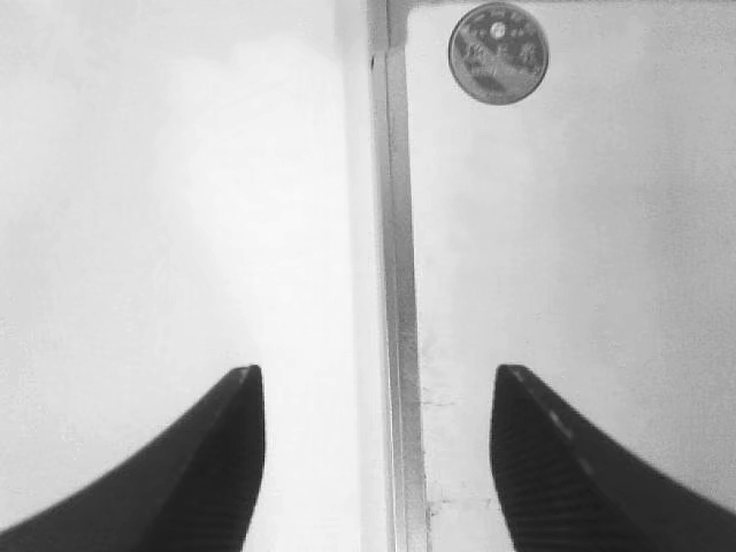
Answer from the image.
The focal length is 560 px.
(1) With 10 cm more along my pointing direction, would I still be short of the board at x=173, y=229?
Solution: yep
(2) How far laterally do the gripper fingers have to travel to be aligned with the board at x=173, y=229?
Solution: That's 10.5 cm to the left.
